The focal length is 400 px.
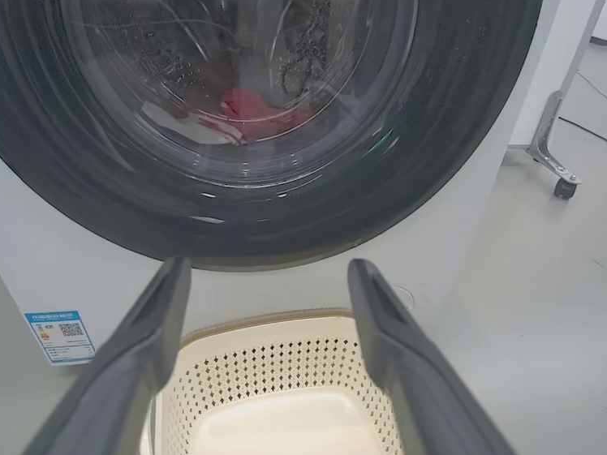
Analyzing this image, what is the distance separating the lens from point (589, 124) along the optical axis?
1.491 metres

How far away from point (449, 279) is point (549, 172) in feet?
2.705

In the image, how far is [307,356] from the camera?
504 mm

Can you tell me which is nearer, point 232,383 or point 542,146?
point 232,383

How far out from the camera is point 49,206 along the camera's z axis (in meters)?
0.370

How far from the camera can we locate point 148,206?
0.364m

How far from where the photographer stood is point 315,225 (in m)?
0.391

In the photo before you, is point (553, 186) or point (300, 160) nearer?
point (300, 160)

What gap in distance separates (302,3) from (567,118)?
1.520 metres

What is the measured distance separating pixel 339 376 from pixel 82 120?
0.426 m

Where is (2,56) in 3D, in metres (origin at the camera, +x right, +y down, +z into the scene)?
(-0.225, -0.128, 0.275)

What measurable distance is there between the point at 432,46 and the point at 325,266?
0.262 metres

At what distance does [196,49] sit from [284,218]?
19.2 centimetres

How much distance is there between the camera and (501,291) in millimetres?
748

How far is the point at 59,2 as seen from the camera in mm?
294

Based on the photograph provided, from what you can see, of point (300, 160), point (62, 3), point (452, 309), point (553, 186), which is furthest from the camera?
point (553, 186)

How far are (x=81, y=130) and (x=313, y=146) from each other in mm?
215

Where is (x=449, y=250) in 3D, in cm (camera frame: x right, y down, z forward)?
(18.3, 3.0, 51.4)

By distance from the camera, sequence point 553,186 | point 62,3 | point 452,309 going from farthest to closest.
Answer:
point 553,186, point 452,309, point 62,3

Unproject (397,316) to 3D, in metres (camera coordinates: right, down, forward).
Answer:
(0.017, 0.017, 0.075)

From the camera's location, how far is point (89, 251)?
1.337 feet

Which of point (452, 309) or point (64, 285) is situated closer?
point (64, 285)

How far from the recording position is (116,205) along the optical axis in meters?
0.354
